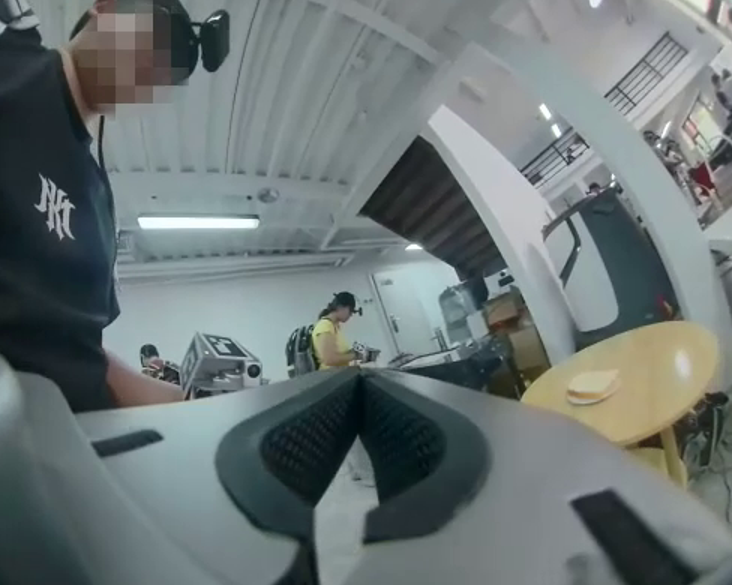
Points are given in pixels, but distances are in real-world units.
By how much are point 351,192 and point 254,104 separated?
4.298 feet

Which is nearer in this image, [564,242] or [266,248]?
[564,242]

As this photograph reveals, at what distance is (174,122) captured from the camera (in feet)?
3.63

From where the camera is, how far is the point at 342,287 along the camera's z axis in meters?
3.96

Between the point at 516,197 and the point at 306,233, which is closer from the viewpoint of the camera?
the point at 516,197

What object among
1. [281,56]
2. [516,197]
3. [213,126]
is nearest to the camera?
[281,56]

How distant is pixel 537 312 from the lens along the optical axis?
1.22 meters

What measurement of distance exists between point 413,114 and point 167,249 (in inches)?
134.75

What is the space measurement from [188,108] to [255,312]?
106.24 inches

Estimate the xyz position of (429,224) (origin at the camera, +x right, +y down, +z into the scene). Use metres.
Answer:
(0.816, -0.853, 2.743)

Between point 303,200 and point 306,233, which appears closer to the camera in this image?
point 303,200

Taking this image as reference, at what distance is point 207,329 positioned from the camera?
282.2cm

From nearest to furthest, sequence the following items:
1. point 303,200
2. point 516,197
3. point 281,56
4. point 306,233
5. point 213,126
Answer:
point 281,56 → point 213,126 → point 516,197 → point 303,200 → point 306,233

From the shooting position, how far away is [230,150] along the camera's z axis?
1.55 meters

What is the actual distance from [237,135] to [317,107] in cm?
70.1

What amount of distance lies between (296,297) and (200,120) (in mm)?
2720

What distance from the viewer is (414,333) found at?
4.24 meters

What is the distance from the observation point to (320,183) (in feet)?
7.36

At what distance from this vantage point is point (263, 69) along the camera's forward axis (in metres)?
1.01

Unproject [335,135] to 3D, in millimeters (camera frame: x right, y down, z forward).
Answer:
(-276, -1399, 1740)

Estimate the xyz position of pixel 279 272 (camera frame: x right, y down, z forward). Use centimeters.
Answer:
(-139.9, -30.8, 354.7)

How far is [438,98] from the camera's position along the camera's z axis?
1315 mm

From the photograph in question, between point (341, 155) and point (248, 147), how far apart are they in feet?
2.92
